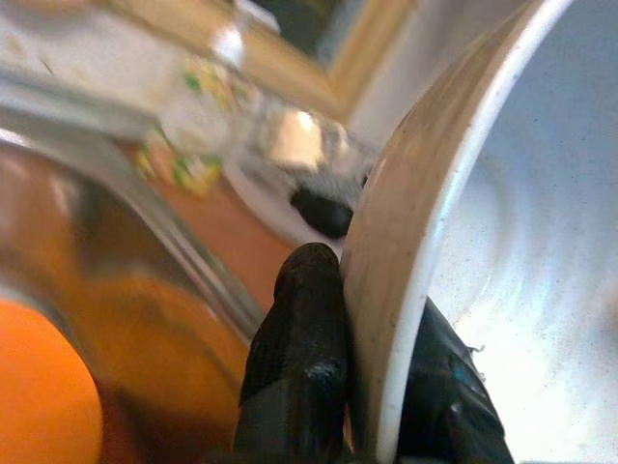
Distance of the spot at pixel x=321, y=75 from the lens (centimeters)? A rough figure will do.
72 cm
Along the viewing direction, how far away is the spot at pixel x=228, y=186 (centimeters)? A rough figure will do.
46 cm
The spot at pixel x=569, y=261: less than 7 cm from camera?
no
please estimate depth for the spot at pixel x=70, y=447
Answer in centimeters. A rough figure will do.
26 cm
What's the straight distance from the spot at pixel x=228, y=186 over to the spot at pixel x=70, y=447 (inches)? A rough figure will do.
11 in
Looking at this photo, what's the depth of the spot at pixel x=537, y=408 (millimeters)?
140 mm
